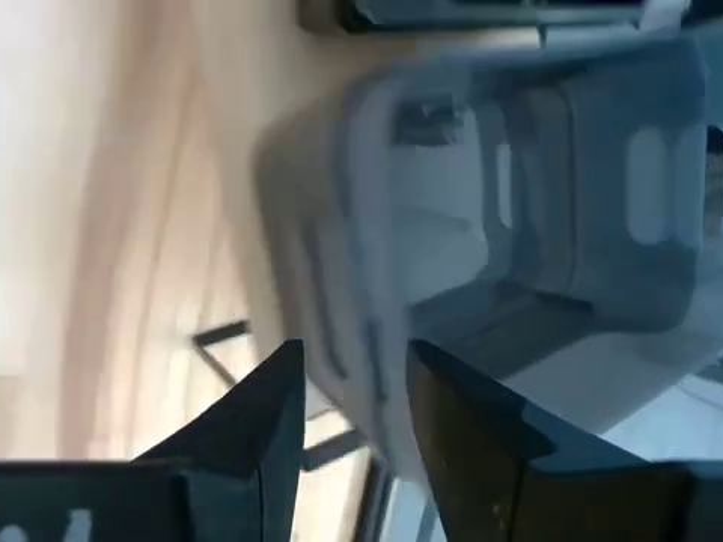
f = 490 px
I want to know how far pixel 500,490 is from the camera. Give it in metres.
roughly 0.065 metres
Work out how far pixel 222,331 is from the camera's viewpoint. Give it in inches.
roughly 14.2 inches
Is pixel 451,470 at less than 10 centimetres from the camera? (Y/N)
Y
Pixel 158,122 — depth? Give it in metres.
roughly 0.312 metres
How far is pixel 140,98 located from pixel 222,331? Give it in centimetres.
roughly 17.3 centimetres
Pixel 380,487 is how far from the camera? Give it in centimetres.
roughly 46.8 centimetres
